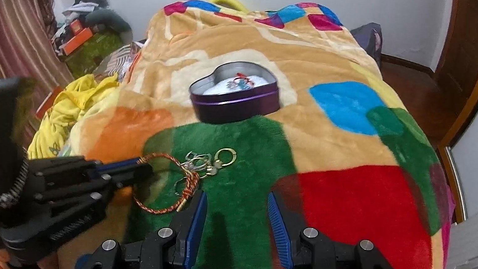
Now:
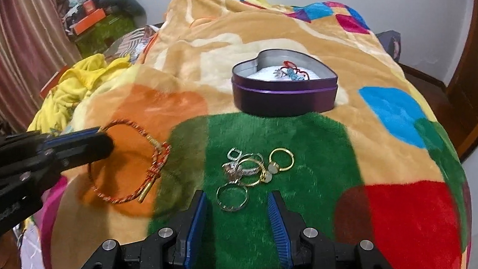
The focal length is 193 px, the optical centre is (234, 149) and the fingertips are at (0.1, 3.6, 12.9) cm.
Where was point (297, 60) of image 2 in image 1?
[250, 69]
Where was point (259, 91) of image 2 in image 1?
[211, 104]
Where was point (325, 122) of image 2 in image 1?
[265, 123]
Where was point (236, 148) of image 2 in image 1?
[192, 151]
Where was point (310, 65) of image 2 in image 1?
[261, 73]
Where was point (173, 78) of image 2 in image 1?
[148, 98]
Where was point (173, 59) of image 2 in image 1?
[149, 80]
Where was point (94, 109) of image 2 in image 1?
[86, 130]
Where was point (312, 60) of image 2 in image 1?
[261, 69]
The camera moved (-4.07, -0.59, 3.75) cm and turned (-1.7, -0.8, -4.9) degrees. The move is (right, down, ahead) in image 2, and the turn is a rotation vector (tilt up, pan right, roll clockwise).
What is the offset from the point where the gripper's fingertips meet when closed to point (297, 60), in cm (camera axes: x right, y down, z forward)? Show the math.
Same point in image 1: (250, 69)
Lens distortion: too large to triangulate
Depth ≈ 19.6 cm
Right of the camera ≈ 7.2 cm
Down from the camera ≈ -10.3 cm
From the fingertips = (right, down, depth) - fingertips = (7.2, -10.3, 19.6) - (0.1, 3.6, 12.9) = (7.1, -13.9, 6.7) cm
Between the fingers? no
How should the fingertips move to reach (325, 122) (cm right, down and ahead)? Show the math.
Same point in image 1: (265, 123)
Lens distortion: too large to triangulate
Depth ≈ 14.7 cm
Right of the camera ≈ 7.6 cm
Down from the camera ≈ -2.2 cm
From the fingertips = (right, down, depth) - fingertips = (7.6, -2.2, 14.7) - (0.1, 3.6, 12.9) = (7.5, -5.8, 1.8) cm
Between the fingers? no
